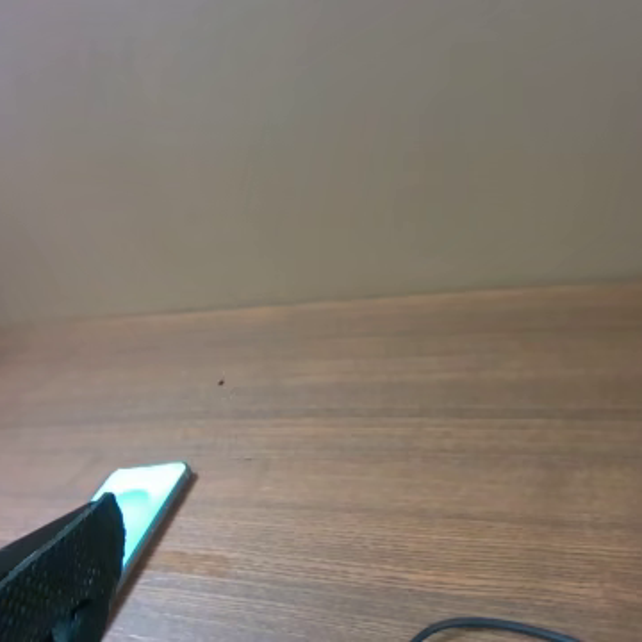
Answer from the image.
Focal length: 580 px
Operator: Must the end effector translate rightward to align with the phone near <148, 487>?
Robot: No.
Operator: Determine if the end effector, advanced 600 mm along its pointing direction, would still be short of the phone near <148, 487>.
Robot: No.
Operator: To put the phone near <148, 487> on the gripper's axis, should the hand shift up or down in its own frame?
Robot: Down.
